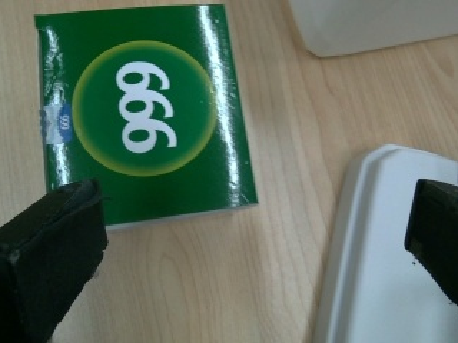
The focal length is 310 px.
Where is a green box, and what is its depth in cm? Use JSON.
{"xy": [142, 125], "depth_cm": 11.6}
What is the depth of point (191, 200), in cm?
11.4
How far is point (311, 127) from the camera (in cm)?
20.5
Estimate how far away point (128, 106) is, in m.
0.117
